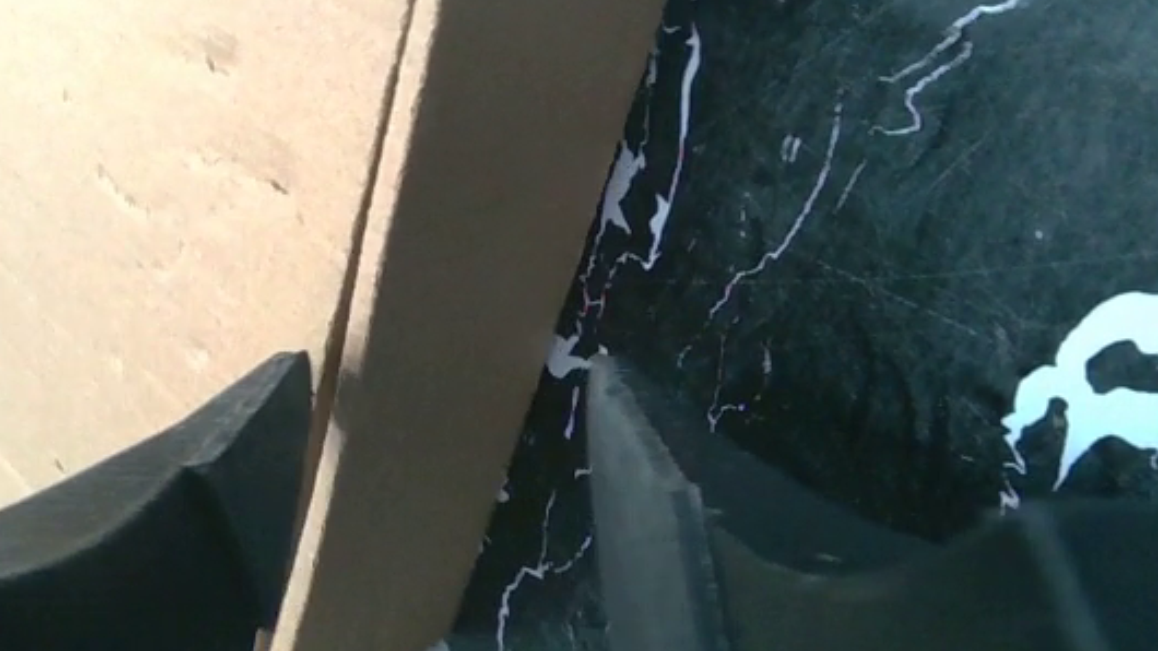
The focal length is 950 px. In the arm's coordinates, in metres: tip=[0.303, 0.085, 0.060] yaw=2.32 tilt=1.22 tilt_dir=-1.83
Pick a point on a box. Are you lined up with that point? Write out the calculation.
Box: at (237, 7)
Where the gripper would land if lowered vertically: (658, 363)
Error right in the image ≈ -0.022 m
Error up in the image ≈ 0.060 m
Image right, in the arm's axes = (cos(yaw), sin(yaw)) = (cos(2.32), sin(2.32)) = (-0.681, 0.732)
Image up, in the arm's axes = (-sin(yaw), cos(yaw)) = (-0.732, -0.681)
Move = error right × image right + error up × image up = -0.022 × (-0.681, 0.732) + 0.060 × (-0.732, -0.681) = (-0.029, -0.057) m
Target = tip + move = (0.303, 0.085) + (-0.029, -0.057) = (0.274, 0.028) m
Distance to move = √((-0.029)² + (-0.057)²) = 0.064 m
Lined up (within 0.02 m)? 0.064 ≥ 0.02, so no
